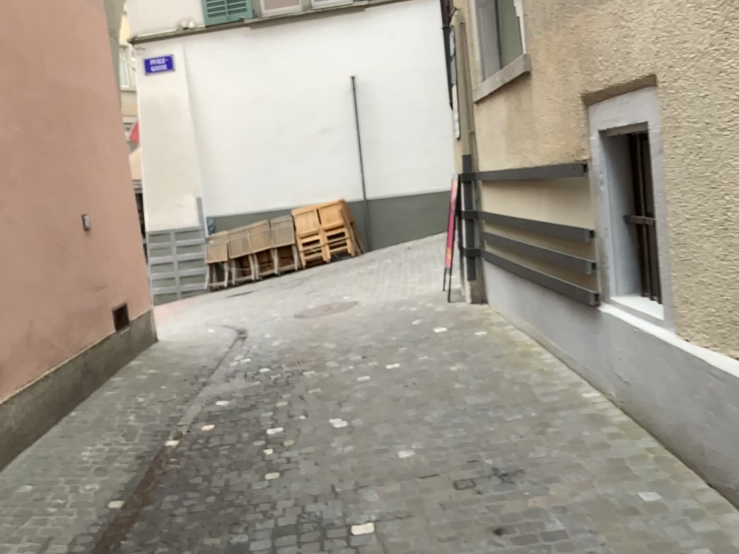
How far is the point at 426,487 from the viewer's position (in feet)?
12.4

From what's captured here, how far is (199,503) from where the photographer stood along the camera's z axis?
13.0 feet

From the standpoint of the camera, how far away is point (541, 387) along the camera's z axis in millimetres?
5012

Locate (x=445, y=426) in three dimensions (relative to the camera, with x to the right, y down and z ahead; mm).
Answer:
(416, 820, 4568)

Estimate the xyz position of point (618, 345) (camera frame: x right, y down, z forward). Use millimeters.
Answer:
(1242, 342, 4206)

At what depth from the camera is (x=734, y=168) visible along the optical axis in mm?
2941

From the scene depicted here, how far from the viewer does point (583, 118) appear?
14.9ft

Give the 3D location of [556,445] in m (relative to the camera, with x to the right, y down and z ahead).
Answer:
(0.90, 0.81, 4.03)

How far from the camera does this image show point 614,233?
14.5ft

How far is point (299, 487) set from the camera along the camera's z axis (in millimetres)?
3982

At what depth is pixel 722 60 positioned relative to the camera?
294cm

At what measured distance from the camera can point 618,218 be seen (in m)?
4.38
